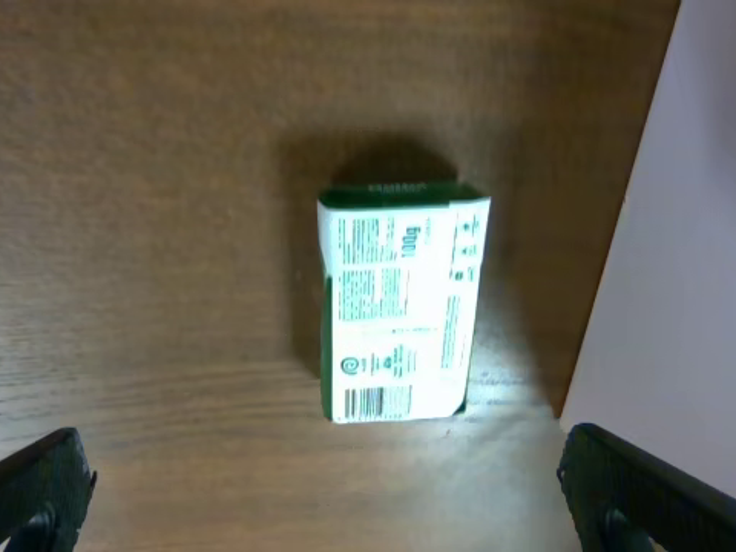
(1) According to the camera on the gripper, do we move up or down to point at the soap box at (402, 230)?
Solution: up
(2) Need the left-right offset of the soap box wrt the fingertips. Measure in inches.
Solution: right: 0.9 inches
